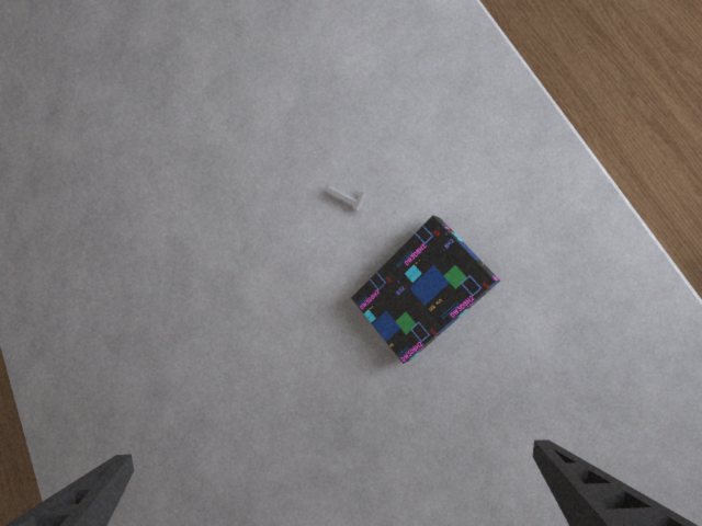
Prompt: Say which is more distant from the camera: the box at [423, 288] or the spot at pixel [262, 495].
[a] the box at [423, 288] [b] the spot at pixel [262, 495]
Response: [b] the spot at pixel [262, 495]

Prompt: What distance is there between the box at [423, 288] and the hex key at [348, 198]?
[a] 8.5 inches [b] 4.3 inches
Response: [b] 4.3 inches

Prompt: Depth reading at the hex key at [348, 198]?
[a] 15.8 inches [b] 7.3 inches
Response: [a] 15.8 inches

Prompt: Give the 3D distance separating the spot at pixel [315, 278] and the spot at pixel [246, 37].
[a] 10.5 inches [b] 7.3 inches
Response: [a] 10.5 inches

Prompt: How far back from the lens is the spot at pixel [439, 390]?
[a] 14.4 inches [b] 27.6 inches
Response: [a] 14.4 inches

